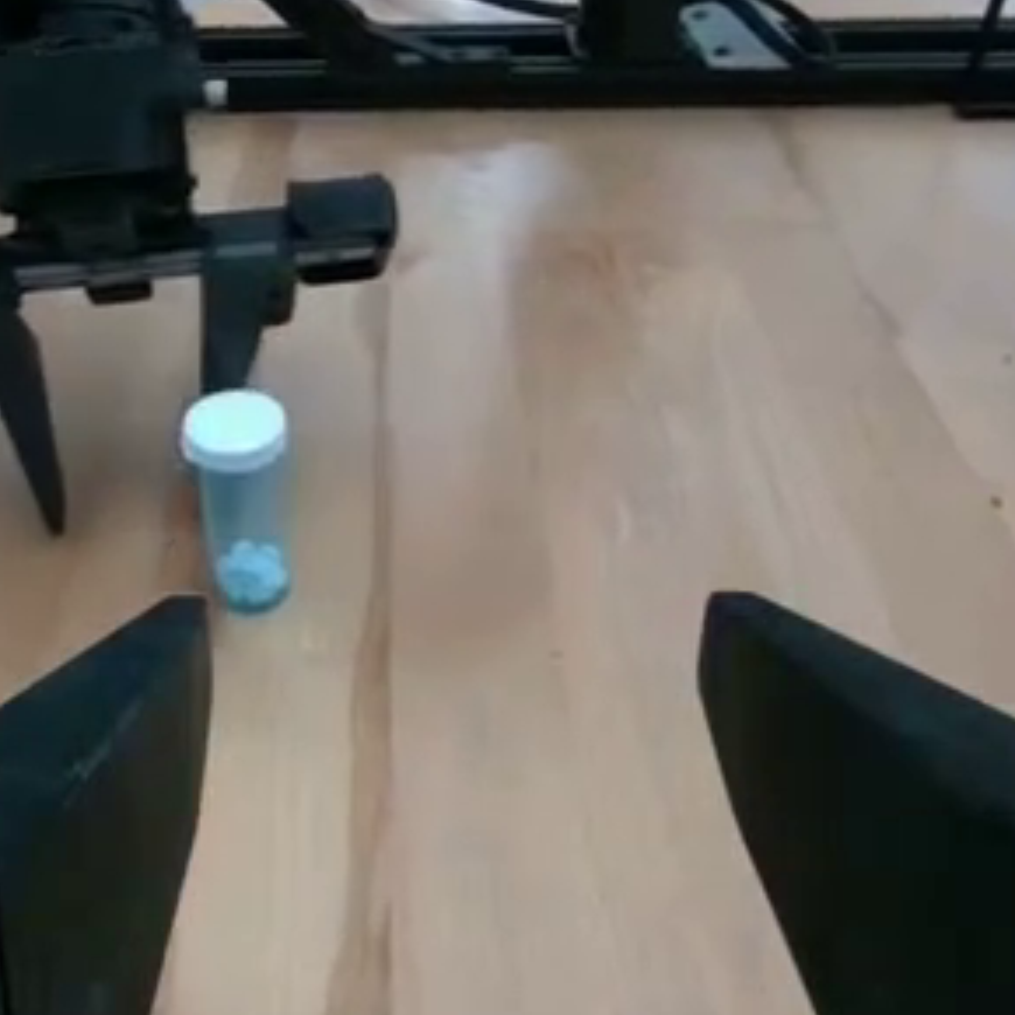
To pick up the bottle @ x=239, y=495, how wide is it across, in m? Roughly 0.023 m.
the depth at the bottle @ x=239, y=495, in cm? Roughly 29.6 cm.
